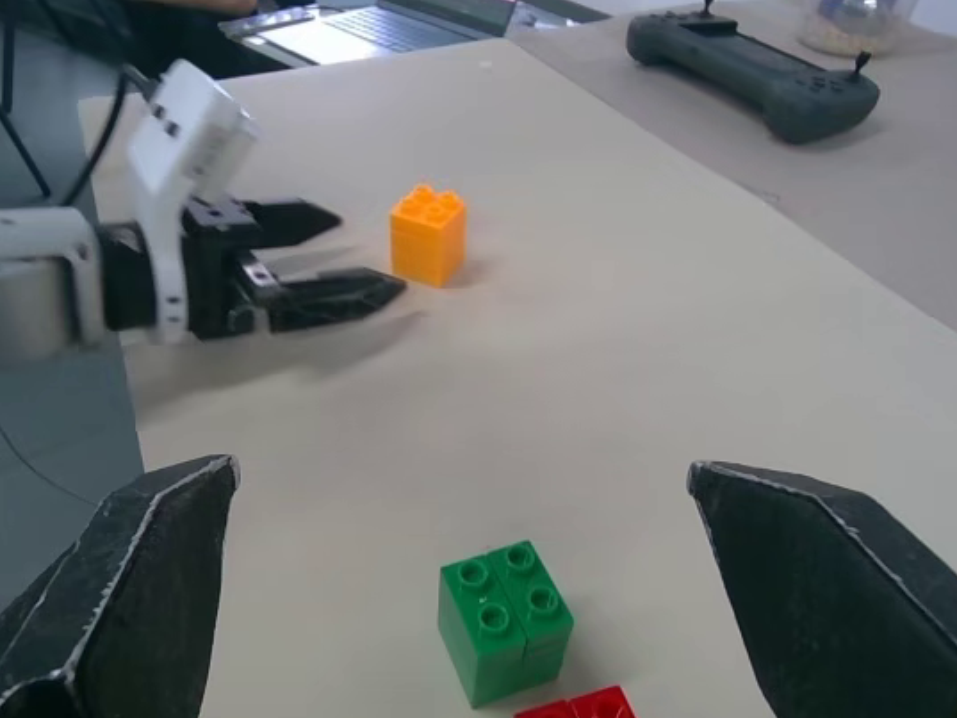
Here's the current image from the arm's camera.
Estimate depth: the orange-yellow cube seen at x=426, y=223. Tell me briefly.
Somewhere near 35.8 centimeters.
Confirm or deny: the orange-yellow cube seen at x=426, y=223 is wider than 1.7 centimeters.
yes
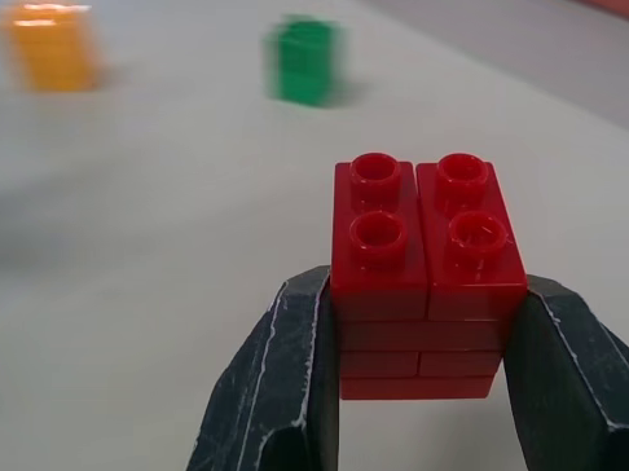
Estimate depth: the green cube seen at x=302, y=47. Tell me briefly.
Somewhere near 27.5 centimeters.
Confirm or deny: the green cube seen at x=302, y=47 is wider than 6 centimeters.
no
